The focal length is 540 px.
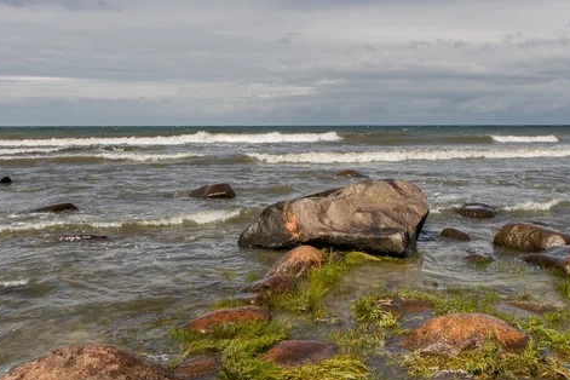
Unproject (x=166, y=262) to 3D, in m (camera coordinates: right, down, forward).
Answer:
(-2.22, 1.35, 10.28)

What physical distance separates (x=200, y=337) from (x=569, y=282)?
235 inches

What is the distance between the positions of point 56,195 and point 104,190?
65.2 inches

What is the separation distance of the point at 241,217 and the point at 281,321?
7.87 metres

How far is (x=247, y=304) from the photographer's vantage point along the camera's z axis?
25.4 feet

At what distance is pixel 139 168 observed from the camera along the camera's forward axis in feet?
91.9

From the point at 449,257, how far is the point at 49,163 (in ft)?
87.6

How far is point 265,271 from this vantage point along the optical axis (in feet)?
31.8

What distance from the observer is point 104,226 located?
1337 cm

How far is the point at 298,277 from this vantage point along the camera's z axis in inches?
355

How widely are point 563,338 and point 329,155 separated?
3011 centimetres

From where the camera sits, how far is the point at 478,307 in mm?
7287

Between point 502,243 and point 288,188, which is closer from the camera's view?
point 502,243

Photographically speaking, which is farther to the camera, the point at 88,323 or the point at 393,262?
the point at 393,262

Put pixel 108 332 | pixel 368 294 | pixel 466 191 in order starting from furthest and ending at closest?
pixel 466 191
pixel 368 294
pixel 108 332

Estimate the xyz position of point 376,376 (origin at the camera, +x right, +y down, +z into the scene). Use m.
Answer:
(0.91, 1.84, 5.33)

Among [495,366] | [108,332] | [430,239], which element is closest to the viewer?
[495,366]

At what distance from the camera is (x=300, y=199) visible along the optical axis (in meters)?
11.4

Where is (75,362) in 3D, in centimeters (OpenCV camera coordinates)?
(-158, 130, 416)

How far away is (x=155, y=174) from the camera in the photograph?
25.1 meters

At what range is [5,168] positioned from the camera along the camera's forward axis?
29154 millimetres

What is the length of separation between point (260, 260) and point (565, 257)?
18.2 feet
